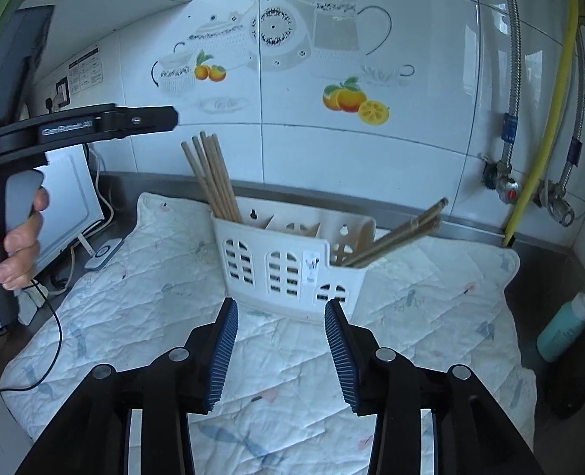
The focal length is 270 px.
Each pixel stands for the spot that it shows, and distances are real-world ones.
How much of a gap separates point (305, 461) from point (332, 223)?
0.284 m

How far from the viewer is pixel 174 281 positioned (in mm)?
409

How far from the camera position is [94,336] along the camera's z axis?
0.297m

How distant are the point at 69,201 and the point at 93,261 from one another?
172 millimetres

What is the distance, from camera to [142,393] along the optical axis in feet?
0.195

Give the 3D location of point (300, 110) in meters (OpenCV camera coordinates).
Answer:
(0.013, -0.196, 0.375)

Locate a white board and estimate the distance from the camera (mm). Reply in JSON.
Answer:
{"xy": [71, 204], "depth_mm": 448}

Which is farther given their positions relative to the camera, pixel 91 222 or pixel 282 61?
pixel 91 222

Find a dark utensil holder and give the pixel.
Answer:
(581, 372)

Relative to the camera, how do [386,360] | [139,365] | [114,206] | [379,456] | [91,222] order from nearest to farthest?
[379,456], [386,360], [139,365], [91,222], [114,206]

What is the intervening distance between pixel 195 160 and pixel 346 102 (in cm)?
23.0

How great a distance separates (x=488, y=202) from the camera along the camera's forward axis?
35.1 cm

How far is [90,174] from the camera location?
52.7 cm

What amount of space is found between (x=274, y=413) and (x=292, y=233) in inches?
9.06

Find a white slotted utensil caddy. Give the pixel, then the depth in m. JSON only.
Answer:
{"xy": [279, 262], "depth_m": 0.310}

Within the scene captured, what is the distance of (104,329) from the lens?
31.3 cm

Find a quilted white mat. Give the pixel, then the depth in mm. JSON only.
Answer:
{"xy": [177, 312], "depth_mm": 357}

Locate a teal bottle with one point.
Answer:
(561, 326)

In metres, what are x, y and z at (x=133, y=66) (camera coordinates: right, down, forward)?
(-0.320, -0.354, 0.387)

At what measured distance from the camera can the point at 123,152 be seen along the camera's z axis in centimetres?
52.2

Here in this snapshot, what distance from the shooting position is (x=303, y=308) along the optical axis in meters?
0.345

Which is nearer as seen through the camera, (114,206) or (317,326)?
(317,326)
